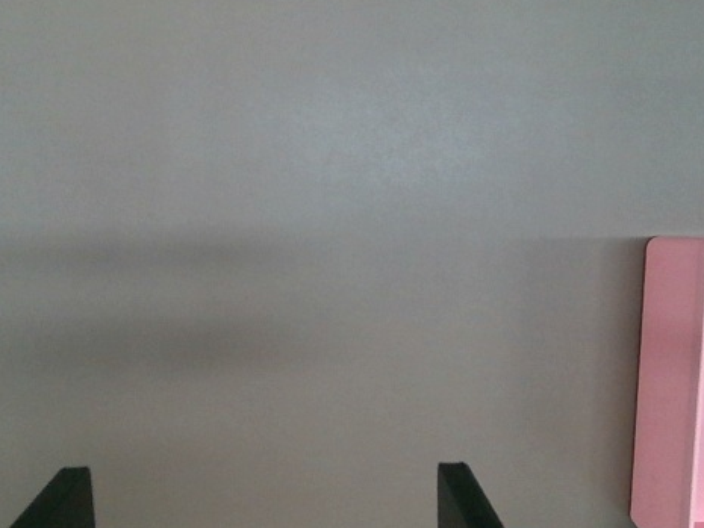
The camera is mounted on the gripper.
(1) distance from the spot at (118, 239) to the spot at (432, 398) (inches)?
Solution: About 13.5 inches.
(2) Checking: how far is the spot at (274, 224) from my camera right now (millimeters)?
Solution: About 556 millimeters.
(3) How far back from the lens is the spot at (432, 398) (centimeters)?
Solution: About 59.3 centimeters.
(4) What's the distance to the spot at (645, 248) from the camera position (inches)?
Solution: About 23.4 inches.
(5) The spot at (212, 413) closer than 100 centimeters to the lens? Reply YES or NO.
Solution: YES.
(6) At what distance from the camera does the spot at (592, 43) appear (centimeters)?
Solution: About 56.5 centimeters.
